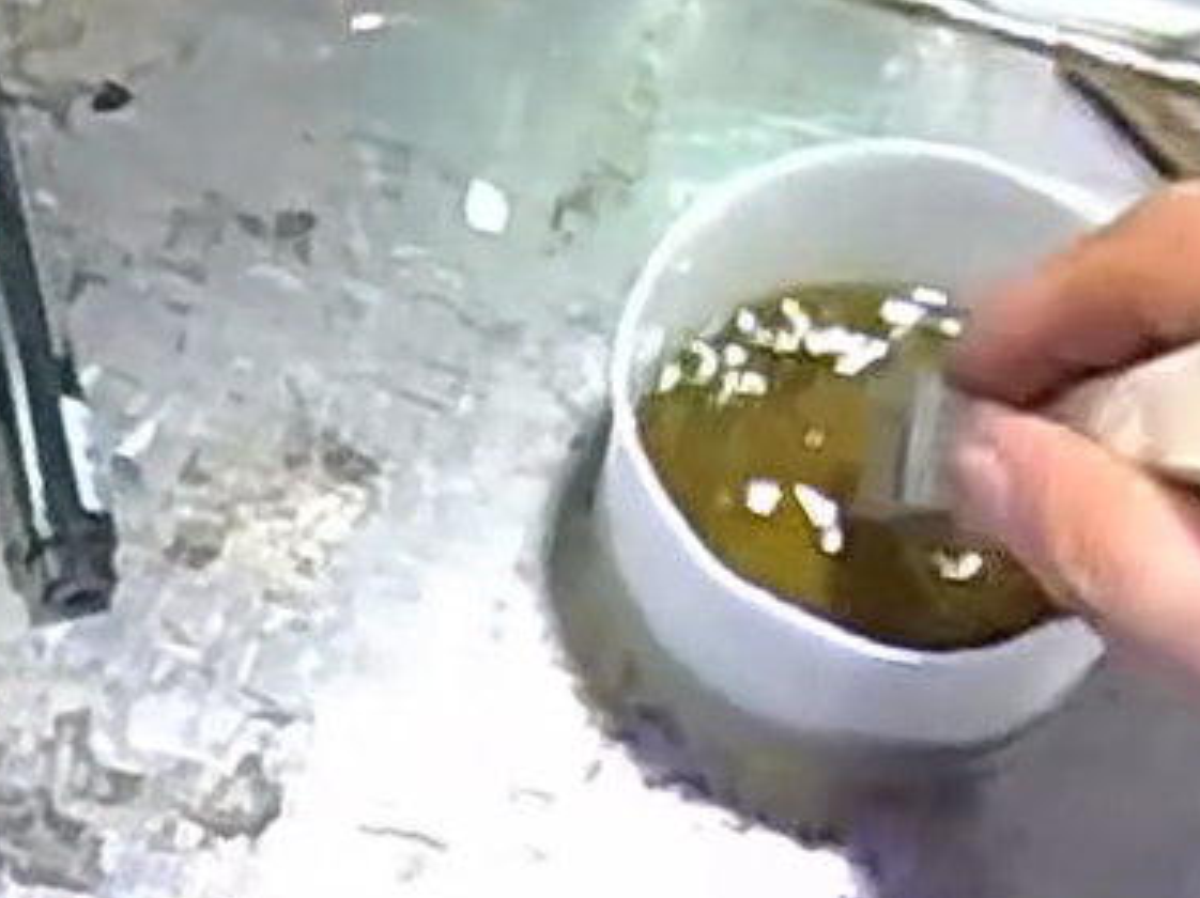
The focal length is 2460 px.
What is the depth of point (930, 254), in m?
0.375
